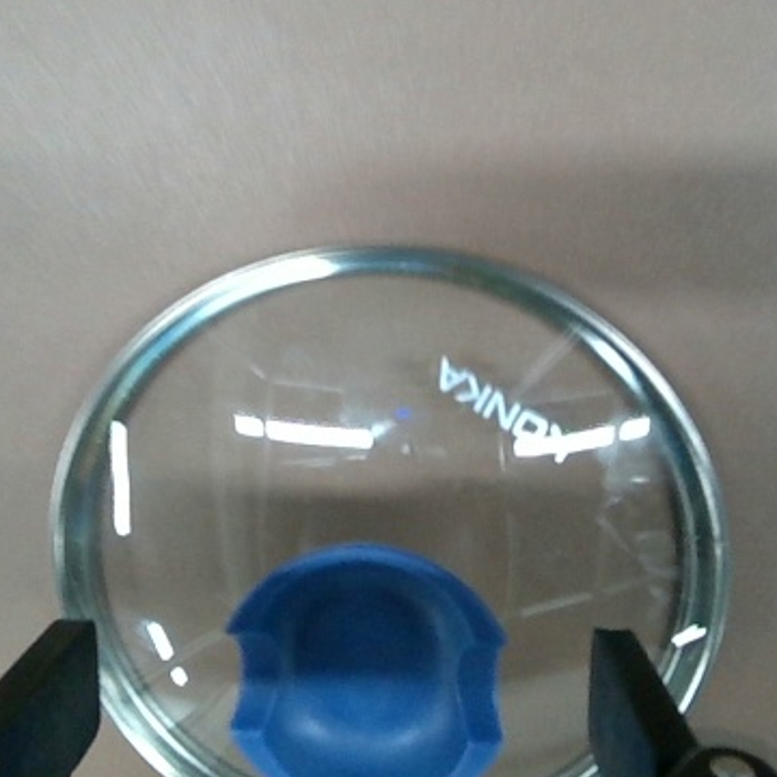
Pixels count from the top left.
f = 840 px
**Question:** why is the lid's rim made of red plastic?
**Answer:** the rim isn't red plastic, it's shiny and silvery like metal.

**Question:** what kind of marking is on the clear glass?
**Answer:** white printed lettering

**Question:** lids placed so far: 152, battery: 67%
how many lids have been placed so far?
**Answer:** 152 lids

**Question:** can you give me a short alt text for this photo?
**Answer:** a round glass lid with a metal rim and a blue knob, seen between two dark gripper fingers.

